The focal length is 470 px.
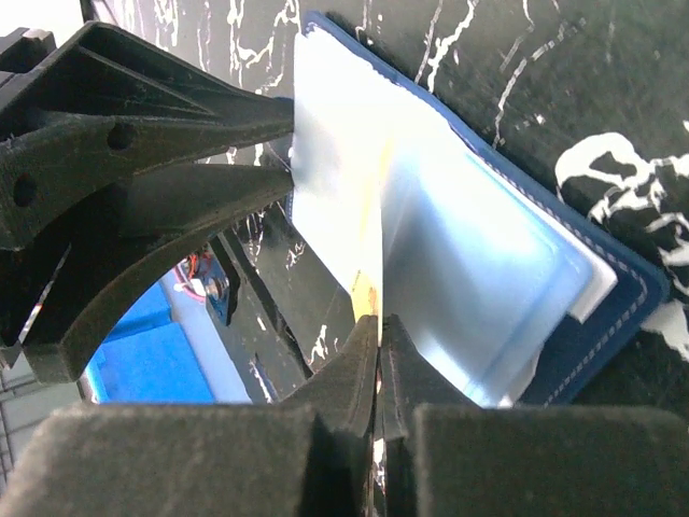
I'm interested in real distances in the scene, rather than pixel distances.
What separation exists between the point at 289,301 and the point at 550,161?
19.9cm

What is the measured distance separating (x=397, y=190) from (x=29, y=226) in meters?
0.101

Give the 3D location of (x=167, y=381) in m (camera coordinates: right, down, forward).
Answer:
(-0.208, 0.146, 0.569)

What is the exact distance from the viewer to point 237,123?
0.174 m

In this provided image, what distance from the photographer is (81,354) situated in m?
0.153

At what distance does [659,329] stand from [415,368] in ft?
0.191

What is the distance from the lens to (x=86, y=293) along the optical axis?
0.155 metres

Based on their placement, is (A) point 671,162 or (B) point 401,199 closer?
(A) point 671,162

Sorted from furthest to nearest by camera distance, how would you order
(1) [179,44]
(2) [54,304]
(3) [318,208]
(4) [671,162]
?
(1) [179,44] → (3) [318,208] → (2) [54,304] → (4) [671,162]

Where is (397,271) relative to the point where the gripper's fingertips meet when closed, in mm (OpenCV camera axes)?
(13, -14, 15)

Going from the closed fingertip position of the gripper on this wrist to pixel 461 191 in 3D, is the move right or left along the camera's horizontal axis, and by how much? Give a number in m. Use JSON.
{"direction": "right", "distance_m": 0.028}

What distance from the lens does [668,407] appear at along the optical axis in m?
0.103

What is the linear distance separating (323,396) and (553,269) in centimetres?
6.8

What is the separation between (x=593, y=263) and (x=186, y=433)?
9.9cm

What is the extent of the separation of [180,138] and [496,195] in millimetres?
99

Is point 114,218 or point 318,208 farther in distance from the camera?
point 318,208

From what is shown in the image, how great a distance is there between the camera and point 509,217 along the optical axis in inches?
4.80

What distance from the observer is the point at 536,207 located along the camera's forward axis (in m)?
0.116

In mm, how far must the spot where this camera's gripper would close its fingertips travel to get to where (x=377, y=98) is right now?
72

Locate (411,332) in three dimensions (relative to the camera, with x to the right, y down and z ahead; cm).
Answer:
(2.4, 2.6, 16.4)

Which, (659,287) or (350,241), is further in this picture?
(350,241)

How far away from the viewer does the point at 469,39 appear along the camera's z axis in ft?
0.410

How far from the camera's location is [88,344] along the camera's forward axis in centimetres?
15.6

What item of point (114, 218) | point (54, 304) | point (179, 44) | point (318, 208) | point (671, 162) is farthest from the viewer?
point (179, 44)

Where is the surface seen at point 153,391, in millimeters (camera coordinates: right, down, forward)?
(-219, 153, 556)

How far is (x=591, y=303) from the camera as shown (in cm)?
10.6

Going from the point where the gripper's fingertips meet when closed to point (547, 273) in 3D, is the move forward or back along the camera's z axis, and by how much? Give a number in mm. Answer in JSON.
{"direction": "back", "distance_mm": 35}
